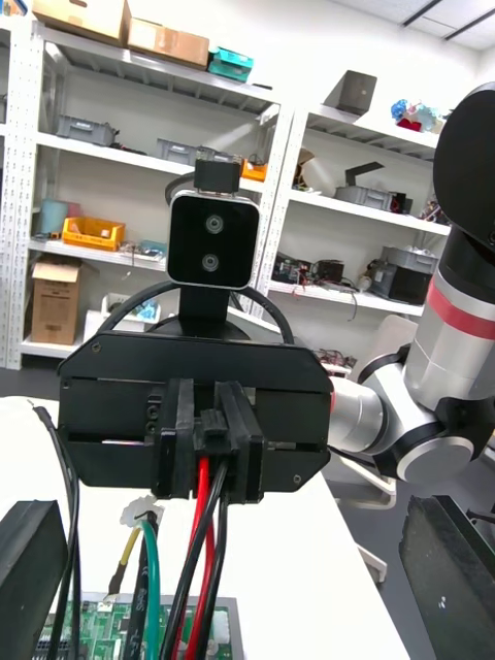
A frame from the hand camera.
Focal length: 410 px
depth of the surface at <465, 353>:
35.1 cm
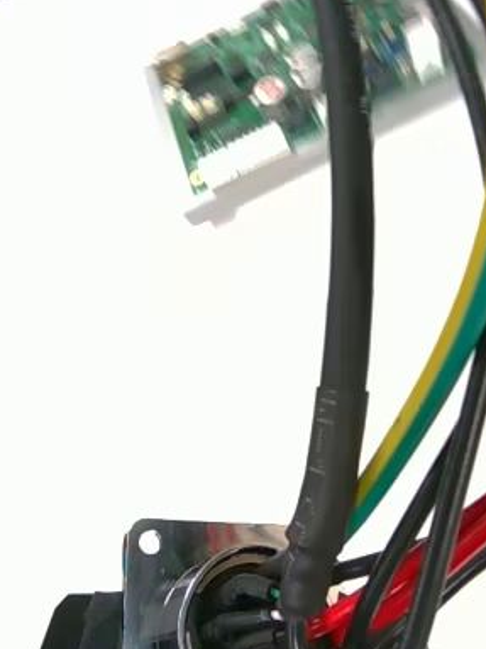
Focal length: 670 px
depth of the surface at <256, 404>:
47.8 cm
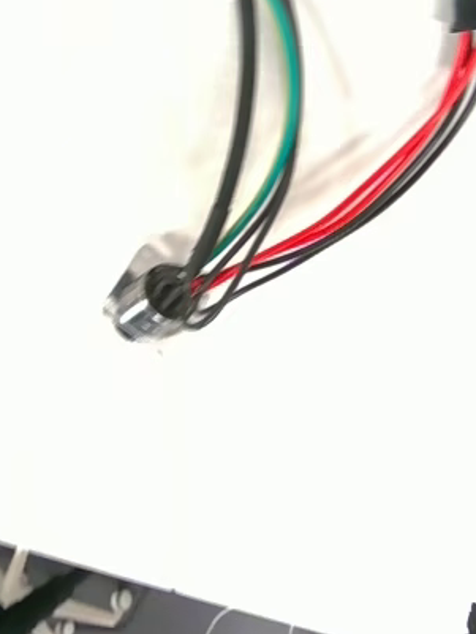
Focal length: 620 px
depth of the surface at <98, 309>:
25.7 cm
